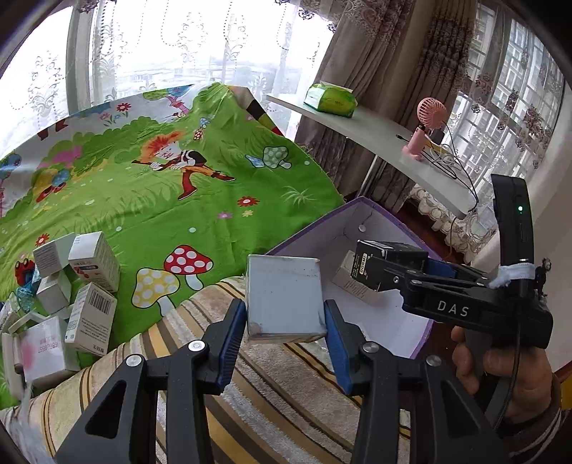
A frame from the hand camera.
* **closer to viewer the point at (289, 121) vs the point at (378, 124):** The point at (378, 124)
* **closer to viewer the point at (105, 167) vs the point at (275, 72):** The point at (105, 167)
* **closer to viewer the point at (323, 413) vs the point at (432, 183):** The point at (323, 413)
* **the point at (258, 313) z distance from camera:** 101 mm
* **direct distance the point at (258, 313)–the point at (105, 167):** 514 mm
